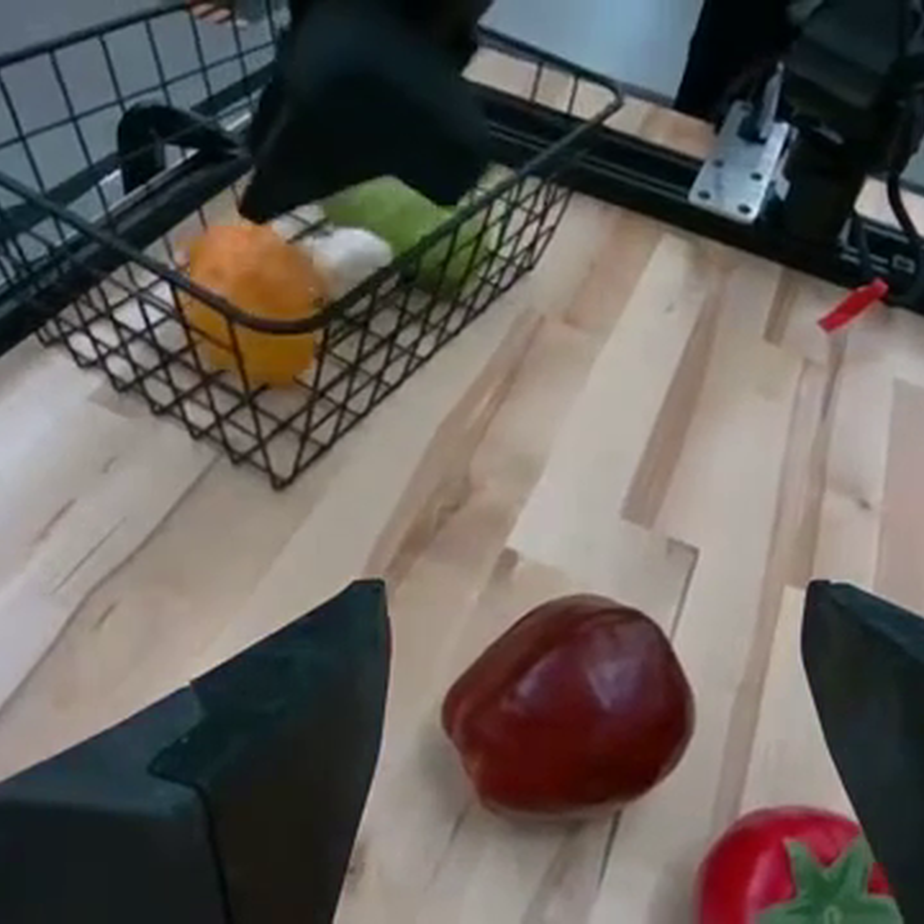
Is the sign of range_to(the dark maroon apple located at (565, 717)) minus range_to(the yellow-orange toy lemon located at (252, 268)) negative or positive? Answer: negative
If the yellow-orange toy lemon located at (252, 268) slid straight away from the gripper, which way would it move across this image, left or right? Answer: left
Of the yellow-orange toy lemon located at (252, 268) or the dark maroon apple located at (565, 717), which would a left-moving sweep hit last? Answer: the yellow-orange toy lemon
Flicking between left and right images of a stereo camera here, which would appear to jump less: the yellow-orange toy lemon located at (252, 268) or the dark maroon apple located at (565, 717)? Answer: the yellow-orange toy lemon
